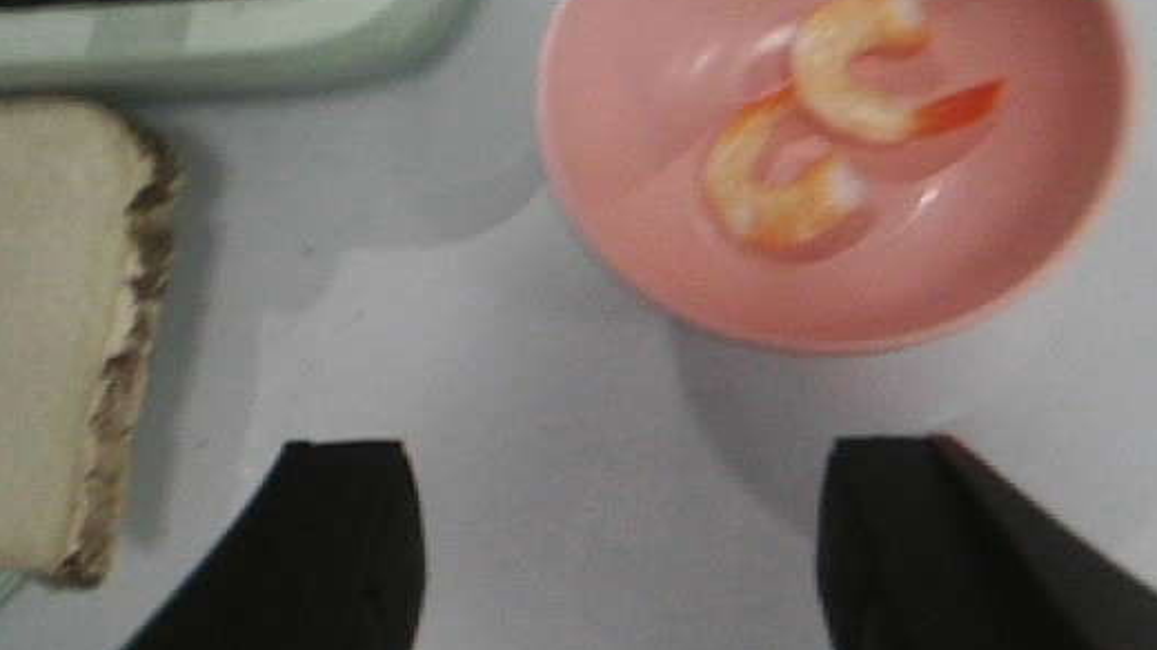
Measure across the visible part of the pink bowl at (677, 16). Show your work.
True size ≈ 13.3 cm
Opposite edges: (539, 96), (1131, 96)
Size in pixels = 1131 - 539 = 592 px
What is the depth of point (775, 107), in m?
0.297
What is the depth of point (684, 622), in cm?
27.5
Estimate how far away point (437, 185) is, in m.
0.336
